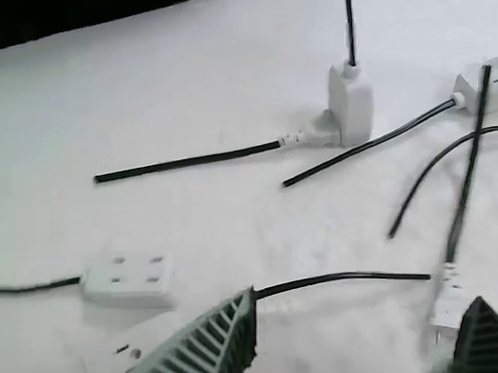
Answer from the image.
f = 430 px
**Before I pick it up, is the outlet seen at (121,279) wider than 1.4 centimetres?
A) Yes B) No**
A

**Tell me how long the outlet seen at (121,279) is, end to end.
A) 4.9 centimetres B) 2.4 centimetres C) 1.2 centimetres**
A

